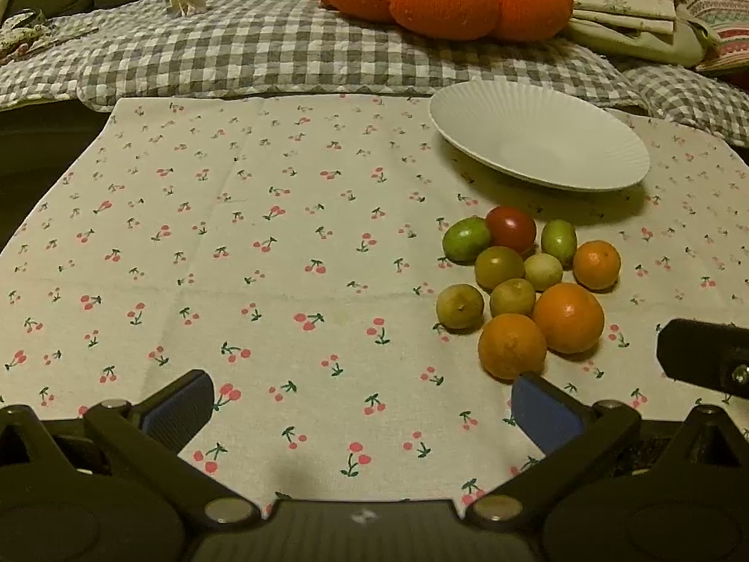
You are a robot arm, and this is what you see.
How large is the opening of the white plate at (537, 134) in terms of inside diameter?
about 195 millimeters
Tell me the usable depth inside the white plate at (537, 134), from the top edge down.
about 36 millimeters
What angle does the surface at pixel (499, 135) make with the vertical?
about 69°
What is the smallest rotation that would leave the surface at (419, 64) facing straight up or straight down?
about 31°
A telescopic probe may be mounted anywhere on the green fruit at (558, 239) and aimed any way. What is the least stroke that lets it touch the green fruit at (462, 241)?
about 41 millimeters
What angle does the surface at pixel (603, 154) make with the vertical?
about 62°
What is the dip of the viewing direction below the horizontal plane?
about 46°
